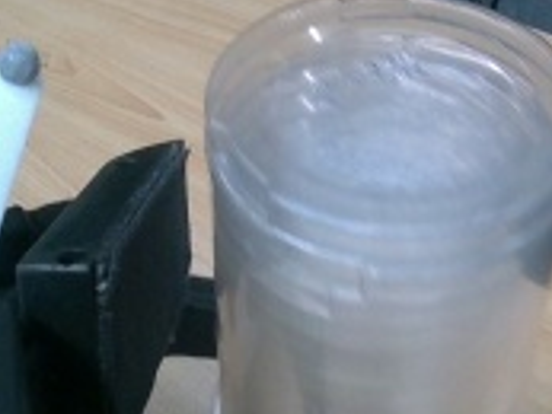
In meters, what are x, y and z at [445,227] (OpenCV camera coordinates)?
(0.022, 0.003, 0.088)

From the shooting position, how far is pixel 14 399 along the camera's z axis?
5.7cm

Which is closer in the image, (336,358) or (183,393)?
(336,358)

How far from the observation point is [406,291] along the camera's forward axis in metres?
0.091

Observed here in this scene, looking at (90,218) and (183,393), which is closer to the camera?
(90,218)

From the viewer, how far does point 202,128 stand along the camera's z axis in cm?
37.4

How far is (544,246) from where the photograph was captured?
97mm

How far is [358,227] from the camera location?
88 mm

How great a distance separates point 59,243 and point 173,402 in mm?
211

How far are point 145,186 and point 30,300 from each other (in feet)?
0.069

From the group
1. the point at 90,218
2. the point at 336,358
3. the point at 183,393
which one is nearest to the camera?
the point at 90,218

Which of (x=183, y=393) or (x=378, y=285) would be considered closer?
(x=378, y=285)

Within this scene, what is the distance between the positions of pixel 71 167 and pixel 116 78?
7.5 cm

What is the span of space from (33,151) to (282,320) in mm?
297

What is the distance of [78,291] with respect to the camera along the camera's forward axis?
68mm

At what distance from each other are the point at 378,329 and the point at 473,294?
14 millimetres

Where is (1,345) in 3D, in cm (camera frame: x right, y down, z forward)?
(-2.4, 1.2, 6.3)

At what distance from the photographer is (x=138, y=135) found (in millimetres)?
371

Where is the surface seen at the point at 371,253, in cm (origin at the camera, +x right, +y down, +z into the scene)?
(1.2, 0.6, 8.9)

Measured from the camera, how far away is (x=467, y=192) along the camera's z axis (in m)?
0.088

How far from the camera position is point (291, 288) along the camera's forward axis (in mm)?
97

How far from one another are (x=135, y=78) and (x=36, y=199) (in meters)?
0.101

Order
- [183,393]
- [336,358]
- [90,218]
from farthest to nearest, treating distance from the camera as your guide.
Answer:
[183,393], [336,358], [90,218]
